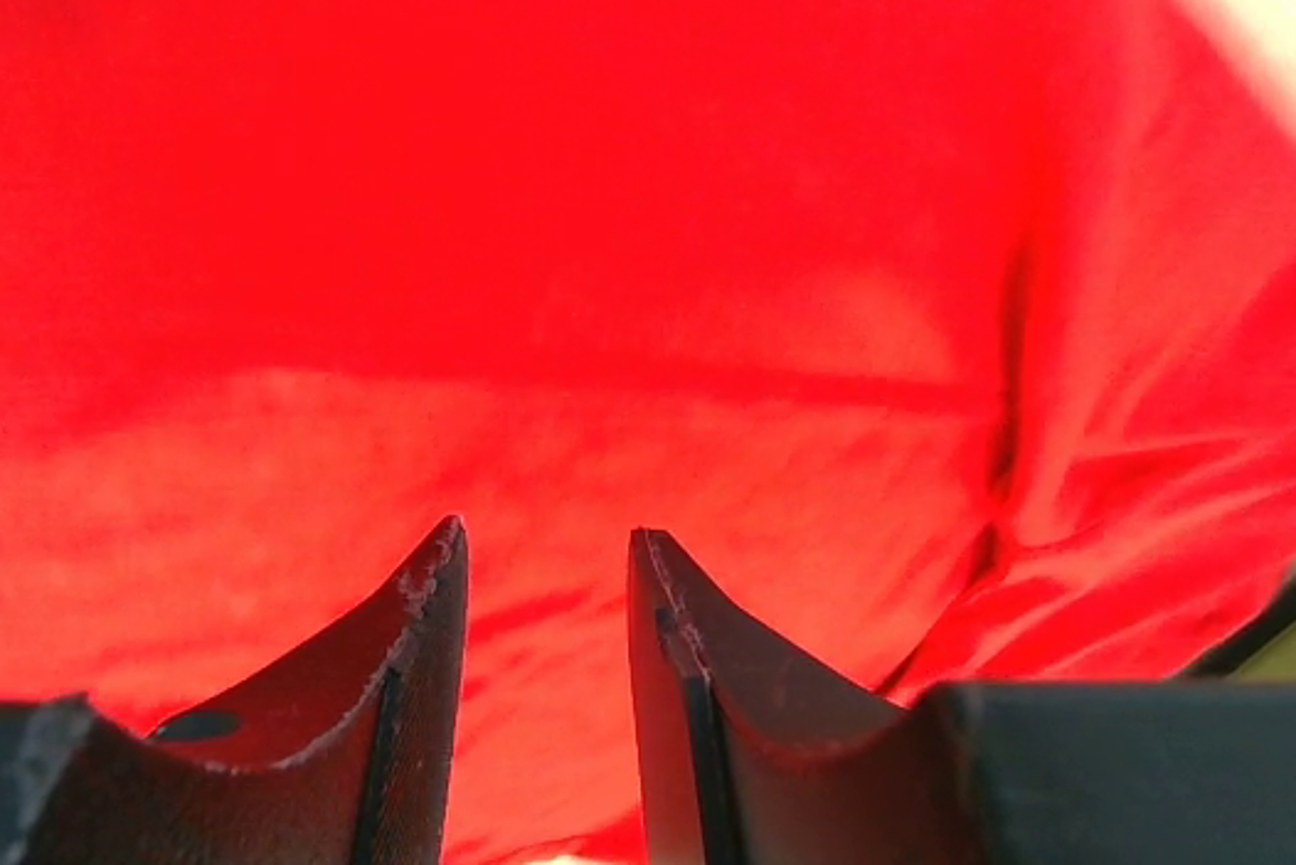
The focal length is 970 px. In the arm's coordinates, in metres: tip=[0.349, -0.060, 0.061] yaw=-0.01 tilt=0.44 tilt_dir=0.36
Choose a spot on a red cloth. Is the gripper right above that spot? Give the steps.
Red cloth: at (284, 190)
Going straight down, the gripper lands at: (448, 355)
Error right in the image ≈ -0.023 m
Error up in the image ≈ 0.041 m
Image right, in the arm's axes = (cos(yaw), sin(yaw)) = (cos(-0.01), sin(-0.01)) = (1.000, -0.010)
Image up, in the arm's axes = (-sin(yaw), cos(yaw)) = (0.010, 1.000)
Move = error right · image right + error up · image up = -0.023 · (1.000, -0.010) + 0.041 · (0.010, 1.000) = (-0.023, 0.041) m
Goal = tip + move = (0.349, -0.060) + (-0.023, 0.041) = (0.326, -0.019) m
Length of the move = √((-0.023)² + 0.041²) = 0.047 m
Lined up (within 0.02 m)? 0.047 ≥ 0.02, so no
